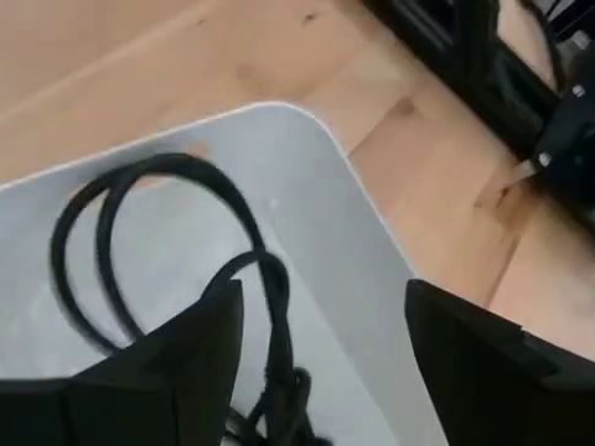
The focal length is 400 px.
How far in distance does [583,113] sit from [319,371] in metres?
0.32

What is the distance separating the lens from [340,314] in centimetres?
21.9

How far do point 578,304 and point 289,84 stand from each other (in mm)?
266

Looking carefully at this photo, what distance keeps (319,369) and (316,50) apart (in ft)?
0.71

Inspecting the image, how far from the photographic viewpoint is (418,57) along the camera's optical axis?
1.066 feet

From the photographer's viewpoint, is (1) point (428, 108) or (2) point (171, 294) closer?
(2) point (171, 294)

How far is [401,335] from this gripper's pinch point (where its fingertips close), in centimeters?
11.8

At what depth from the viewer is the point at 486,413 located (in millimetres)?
71

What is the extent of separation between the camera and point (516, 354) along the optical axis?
65 millimetres

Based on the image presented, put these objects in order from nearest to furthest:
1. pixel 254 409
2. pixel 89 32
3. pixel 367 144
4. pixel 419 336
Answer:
pixel 419 336
pixel 254 409
pixel 89 32
pixel 367 144

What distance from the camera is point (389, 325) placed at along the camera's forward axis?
21.2 cm

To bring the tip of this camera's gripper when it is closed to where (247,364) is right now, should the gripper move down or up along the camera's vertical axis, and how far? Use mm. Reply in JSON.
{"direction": "down", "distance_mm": 52}

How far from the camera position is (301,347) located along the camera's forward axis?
0.21 meters

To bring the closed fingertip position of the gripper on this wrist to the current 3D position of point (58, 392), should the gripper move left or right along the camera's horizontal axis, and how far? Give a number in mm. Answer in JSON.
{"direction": "left", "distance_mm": 30}

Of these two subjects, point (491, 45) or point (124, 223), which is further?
point (491, 45)

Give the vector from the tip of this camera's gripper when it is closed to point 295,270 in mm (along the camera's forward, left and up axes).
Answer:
(115, 10, -8)

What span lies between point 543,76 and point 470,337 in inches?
15.62

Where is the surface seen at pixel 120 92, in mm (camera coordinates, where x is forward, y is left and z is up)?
(222, 99, 73)

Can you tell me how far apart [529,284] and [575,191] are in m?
0.09

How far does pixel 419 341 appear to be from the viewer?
0.318 ft

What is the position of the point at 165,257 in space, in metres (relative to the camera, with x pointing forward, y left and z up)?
(0.202, 0.067, -0.017)

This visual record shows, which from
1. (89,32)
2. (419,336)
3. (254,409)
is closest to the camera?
(419,336)

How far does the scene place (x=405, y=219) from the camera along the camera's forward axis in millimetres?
266

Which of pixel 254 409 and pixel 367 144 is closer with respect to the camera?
pixel 254 409

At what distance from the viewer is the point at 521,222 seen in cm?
30.7

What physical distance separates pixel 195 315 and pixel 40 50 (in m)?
0.21

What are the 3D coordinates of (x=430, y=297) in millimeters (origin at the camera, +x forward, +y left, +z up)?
(92, -31, -17)
